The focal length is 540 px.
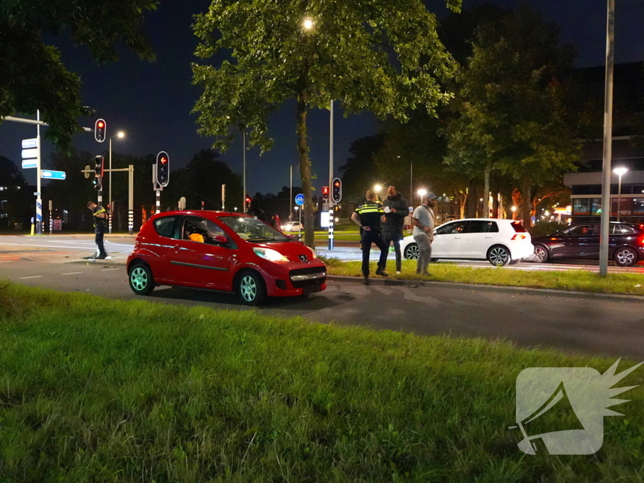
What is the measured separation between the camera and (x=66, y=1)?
6.62m

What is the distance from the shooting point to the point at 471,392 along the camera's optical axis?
399cm

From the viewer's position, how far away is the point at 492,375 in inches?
174

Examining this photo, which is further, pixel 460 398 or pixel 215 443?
pixel 460 398

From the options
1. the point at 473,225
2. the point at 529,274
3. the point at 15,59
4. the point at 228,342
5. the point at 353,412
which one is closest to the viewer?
the point at 353,412

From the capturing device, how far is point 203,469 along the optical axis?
2.91 meters

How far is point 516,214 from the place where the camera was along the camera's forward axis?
58.9m

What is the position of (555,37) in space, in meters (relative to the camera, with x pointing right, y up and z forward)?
(12.85, 11.22, 29.91)

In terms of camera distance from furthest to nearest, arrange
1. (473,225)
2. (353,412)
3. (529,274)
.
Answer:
(473,225), (529,274), (353,412)

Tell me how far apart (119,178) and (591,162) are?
2037 inches

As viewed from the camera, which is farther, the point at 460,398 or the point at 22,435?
the point at 460,398

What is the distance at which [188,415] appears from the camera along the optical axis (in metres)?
3.51

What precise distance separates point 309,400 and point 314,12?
10.3 m

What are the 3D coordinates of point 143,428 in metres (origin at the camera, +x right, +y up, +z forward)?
(-1.10, -1.15, 3.33)

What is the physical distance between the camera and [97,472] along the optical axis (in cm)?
288

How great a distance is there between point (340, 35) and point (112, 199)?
61531 mm

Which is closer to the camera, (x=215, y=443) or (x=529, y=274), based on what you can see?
(x=215, y=443)

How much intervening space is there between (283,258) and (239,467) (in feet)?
20.1

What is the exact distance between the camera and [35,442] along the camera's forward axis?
3144 millimetres

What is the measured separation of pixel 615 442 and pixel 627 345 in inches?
147

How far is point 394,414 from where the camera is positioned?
3.53 meters

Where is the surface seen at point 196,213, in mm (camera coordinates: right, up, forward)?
(-2277, 501, 9835)

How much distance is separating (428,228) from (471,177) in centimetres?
2152
